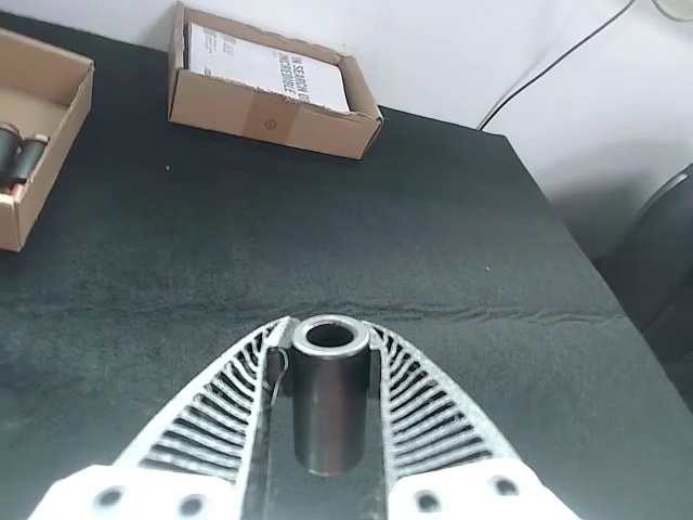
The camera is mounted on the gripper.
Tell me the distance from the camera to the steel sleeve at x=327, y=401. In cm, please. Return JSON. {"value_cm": 12.0}
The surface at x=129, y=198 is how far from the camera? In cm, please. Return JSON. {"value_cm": 35.8}
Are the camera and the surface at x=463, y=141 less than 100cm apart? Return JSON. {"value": true}
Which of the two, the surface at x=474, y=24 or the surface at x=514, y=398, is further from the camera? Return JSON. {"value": "surface at x=474, y=24"}
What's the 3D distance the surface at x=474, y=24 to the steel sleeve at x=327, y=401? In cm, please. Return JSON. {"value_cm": 52.9}
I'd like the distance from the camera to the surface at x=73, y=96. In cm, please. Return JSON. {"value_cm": 38.2}
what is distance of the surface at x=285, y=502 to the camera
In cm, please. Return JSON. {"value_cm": 26.4}
